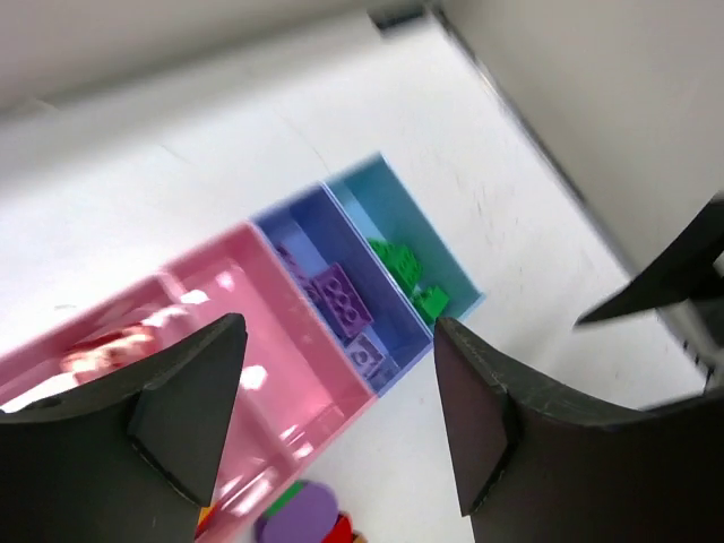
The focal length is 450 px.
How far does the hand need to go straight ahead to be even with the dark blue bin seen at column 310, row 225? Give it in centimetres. 22.1 centimeters
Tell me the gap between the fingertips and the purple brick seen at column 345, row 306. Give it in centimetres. 25.7 centimeters
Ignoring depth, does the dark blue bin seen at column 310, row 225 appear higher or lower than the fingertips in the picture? higher
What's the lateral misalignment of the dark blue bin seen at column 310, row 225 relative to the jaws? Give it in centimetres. 3.7 centimeters left
